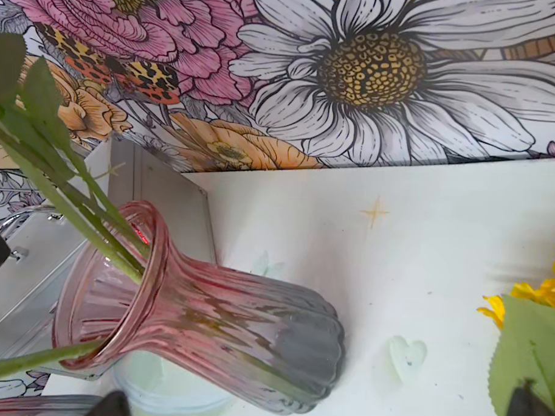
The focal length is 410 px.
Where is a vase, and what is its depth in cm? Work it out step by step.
Pixel: (251, 332)
Opposite edges: (68, 277), (343, 336)
Size in pixels = √((343 - 68)² + (336 - 277)²) = 281 px
Physical size ≈ 22.3 cm
Distance = focal length · physical size / size in pixels = 410 · 22.3 / 281 = 32.5 cm
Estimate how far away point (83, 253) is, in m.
0.286
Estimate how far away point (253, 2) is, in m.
0.306
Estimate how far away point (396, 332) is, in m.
0.357
